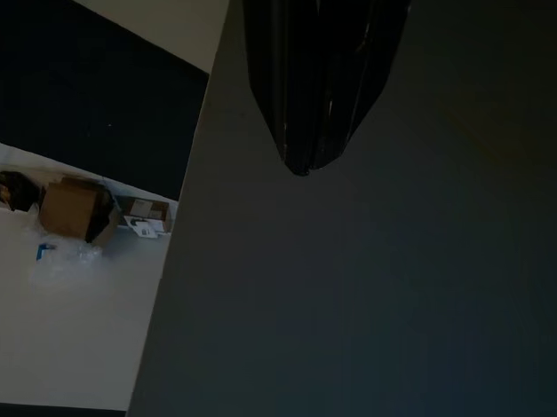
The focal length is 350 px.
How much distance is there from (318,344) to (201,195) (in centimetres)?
12.2

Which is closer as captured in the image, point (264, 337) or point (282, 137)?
point (282, 137)

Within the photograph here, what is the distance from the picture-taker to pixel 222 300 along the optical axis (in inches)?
8.52

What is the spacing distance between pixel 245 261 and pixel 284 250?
0.03 metres

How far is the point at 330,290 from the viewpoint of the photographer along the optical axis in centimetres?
23.5

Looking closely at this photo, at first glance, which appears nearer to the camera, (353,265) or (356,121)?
(356,121)

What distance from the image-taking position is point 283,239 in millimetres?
243

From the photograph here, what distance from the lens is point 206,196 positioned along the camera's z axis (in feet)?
0.80

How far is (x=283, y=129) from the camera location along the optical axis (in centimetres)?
8.4

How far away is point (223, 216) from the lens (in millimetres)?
241

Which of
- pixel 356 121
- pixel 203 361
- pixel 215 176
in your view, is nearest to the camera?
pixel 356 121

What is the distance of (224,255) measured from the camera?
230mm

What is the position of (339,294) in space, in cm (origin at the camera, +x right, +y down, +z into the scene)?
(4.0, 5.6, 23.5)

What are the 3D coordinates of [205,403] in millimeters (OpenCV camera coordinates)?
(-38, 103, 189)

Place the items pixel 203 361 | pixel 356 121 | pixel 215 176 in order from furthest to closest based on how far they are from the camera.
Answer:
1. pixel 215 176
2. pixel 203 361
3. pixel 356 121

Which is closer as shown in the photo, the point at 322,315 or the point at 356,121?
the point at 356,121

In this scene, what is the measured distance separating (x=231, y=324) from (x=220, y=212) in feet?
0.24

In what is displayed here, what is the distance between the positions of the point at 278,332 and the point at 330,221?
3.41 inches

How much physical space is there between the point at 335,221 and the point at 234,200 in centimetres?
7.3

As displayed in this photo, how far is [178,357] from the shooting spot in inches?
7.70

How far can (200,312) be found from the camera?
210 mm

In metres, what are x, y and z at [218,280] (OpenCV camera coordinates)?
(-0.036, 0.044, 0.222)
